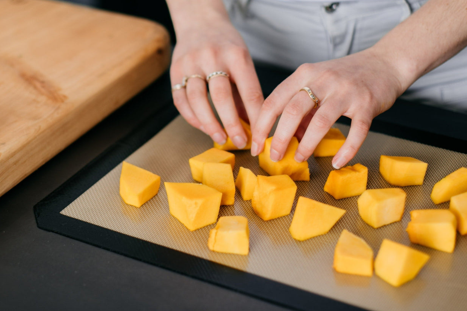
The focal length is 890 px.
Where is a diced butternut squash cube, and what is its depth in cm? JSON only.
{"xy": [193, 203], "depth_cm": 52.2}
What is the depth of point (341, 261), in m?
0.498
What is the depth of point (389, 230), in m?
0.526
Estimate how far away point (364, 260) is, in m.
0.495
